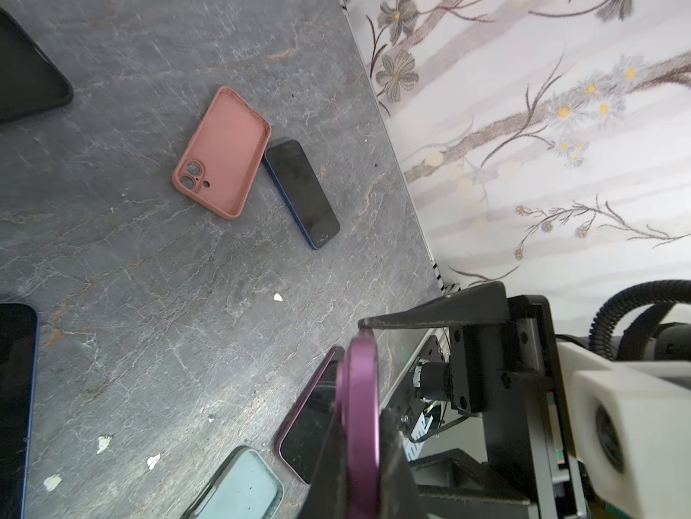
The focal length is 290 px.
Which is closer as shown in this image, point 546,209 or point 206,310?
point 206,310

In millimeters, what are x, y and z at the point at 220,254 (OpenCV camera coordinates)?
(-138, -6, 331)

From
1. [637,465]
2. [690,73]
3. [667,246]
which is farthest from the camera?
[667,246]

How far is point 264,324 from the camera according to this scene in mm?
352

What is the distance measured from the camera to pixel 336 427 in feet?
0.267

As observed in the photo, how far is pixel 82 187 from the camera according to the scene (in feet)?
0.849

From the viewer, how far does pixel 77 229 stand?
0.252 m

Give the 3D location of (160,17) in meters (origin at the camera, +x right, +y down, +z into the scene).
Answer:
(-0.204, -0.250, 0.333)

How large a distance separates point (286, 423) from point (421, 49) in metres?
0.723

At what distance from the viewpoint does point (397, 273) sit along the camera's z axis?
58.1 cm

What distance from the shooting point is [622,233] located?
53.6 cm

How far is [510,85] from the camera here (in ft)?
1.835

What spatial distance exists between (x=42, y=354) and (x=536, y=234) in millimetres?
773

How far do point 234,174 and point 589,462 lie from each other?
0.381 m

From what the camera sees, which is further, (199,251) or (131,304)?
(199,251)

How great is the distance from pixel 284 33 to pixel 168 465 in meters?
0.554

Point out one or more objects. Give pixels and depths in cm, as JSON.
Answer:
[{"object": "blue phone", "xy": [302, 193], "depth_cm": 42.5}]

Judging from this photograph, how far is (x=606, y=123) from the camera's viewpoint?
0.495 meters
